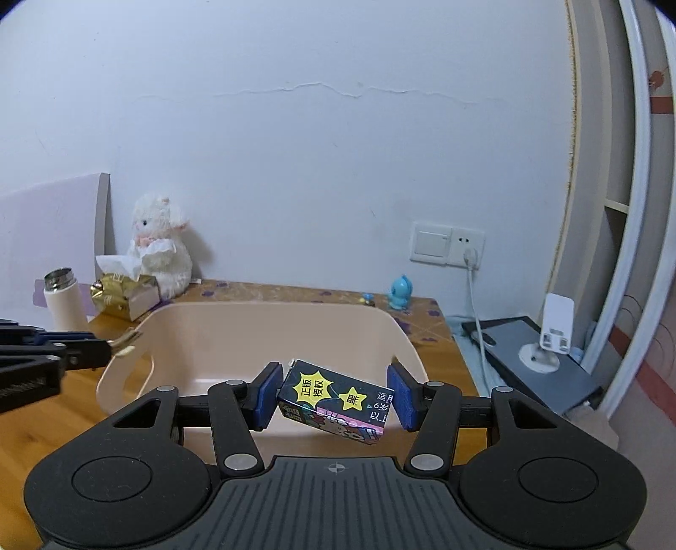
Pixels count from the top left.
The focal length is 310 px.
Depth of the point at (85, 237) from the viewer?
I'd estimate 62.2cm.
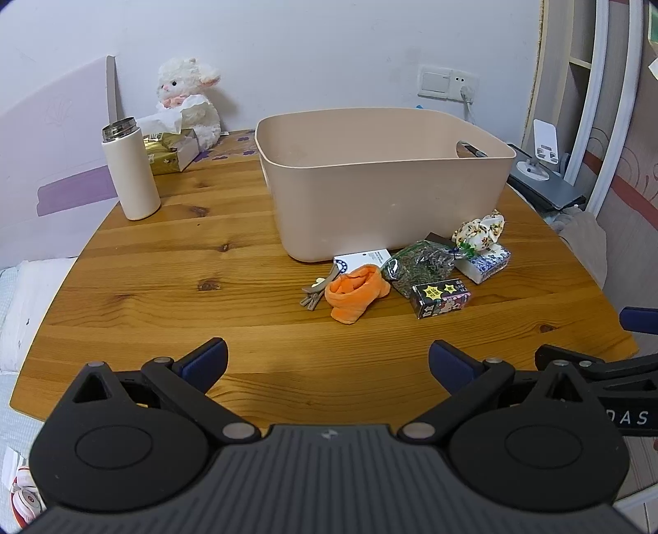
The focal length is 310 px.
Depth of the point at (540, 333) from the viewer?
I'd estimate 25.2cm.
